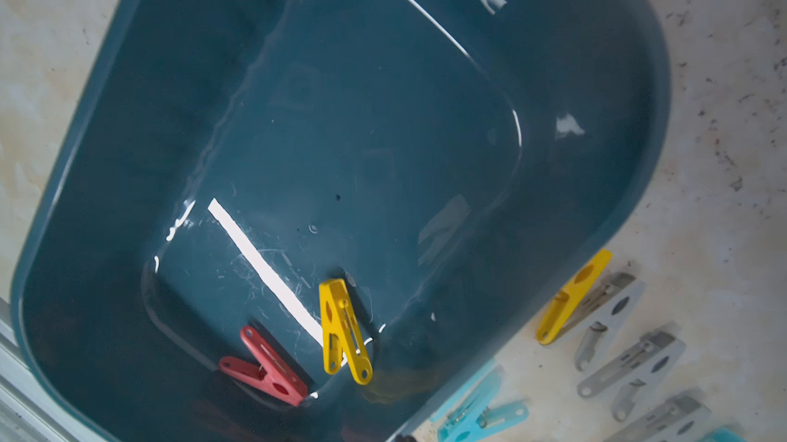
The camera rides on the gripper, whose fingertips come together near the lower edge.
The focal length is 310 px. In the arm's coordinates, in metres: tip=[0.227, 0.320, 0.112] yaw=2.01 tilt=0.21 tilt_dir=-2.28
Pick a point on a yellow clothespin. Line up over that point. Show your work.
Yellow clothespin: at (342, 337)
Where the gripper would land: (366, 306)
Gap right in the picture ≈ -0.013 m
Gap up in the picture ≈ -0.014 m
Picture right, in the arm's axes = (cos(yaw), sin(yaw)) = (cos(2.01), sin(2.01)) = (-0.425, 0.905)
Picture up, in the arm's axes = (-sin(yaw), cos(yaw)) = (-0.905, -0.425)
Move = gap right · picture right + gap up · picture up = -0.013 · (-0.425, 0.905) + (-0.014) · (-0.905, -0.425) = (0.018, -0.006) m
Target = tip + move = (0.227, 0.320) + (0.018, -0.006) = (0.245, 0.314) m
Distance to move = √(0.018² + (-0.006)²) = 0.019 m
Lined up before moving (within 0.02 m)? 0.019 < 0.02, so yes
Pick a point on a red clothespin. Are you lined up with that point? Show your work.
Red clothespin: at (274, 378)
Where the gripper would land: (366, 306)
Gap right in the picture ≈ -0.055 m
Gap up in the picture ≈ -0.042 m
Picture right, in the arm's axes = (cos(yaw), sin(yaw)) = (cos(2.01), sin(2.01)) = (-0.425, 0.905)
Picture up, in the arm's axes = (-sin(yaw), cos(yaw)) = (-0.905, -0.425)
Move = gap right · picture right + gap up · picture up = -0.055 · (-0.425, 0.905) + (-0.042) · (-0.905, -0.425) = (0.061, -0.032) m
Target = tip + move = (0.227, 0.320) + (0.061, -0.032) = (0.288, 0.288) m
Distance to move = √(0.061² + (-0.032)²) = 0.069 m
Lined up (within 0.02 m)? 0.069 ≥ 0.02, so no
